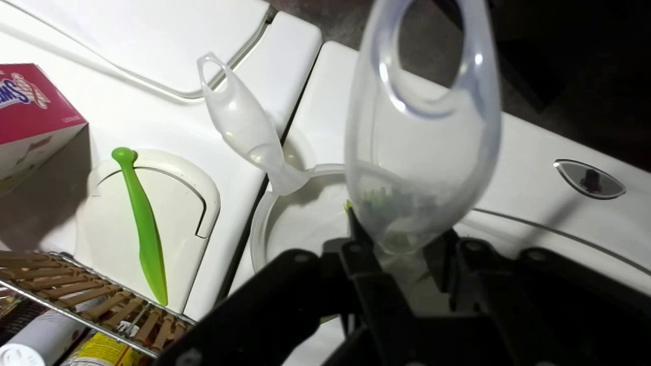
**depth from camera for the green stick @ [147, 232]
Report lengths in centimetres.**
36.8 centimetres or so.

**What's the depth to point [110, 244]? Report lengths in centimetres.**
Maybe 38.0 centimetres.

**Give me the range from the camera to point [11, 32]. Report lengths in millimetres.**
353 millimetres, roughly.

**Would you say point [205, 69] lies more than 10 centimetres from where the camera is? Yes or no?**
yes

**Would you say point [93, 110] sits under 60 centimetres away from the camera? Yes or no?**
yes

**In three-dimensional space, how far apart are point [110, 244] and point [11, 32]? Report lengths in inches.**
Approximately 8.7 inches.

